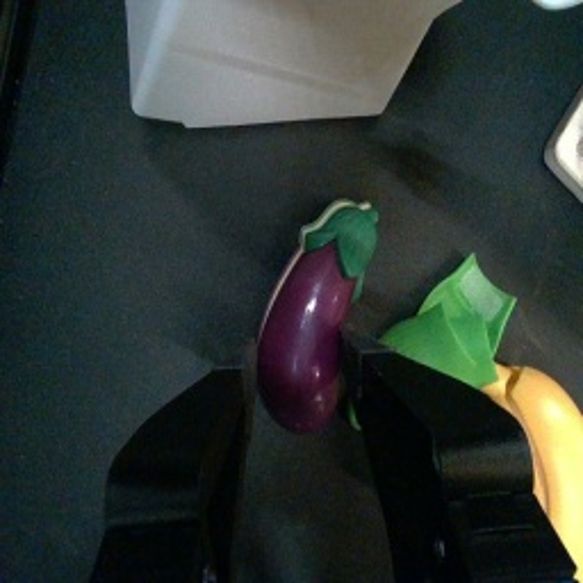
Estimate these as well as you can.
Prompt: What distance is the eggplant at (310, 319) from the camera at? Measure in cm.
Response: 14

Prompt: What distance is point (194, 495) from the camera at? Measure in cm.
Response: 7

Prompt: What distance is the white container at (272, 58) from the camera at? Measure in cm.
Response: 11

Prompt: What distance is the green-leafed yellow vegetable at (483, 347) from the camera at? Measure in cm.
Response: 14

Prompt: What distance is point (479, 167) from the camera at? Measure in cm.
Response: 16

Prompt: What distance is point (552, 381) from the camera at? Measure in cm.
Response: 14

